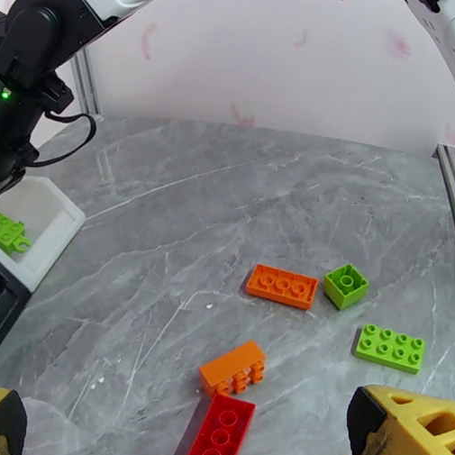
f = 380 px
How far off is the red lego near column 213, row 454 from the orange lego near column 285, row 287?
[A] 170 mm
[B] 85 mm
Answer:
[A] 170 mm
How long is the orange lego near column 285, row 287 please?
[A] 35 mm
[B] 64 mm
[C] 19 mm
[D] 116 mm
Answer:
[B] 64 mm
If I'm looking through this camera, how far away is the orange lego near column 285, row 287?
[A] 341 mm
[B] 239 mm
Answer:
[A] 341 mm
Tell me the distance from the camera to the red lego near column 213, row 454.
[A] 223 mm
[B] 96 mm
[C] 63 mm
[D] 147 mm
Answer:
[A] 223 mm
